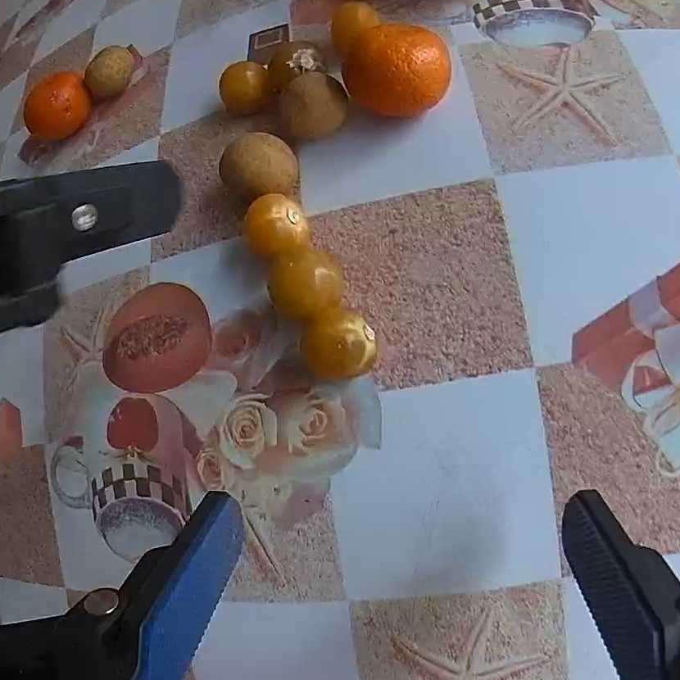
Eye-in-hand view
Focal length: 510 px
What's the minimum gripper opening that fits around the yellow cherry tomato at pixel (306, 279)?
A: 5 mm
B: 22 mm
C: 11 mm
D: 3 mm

B

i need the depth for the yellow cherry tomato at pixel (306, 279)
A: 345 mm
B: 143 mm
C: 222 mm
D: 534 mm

B

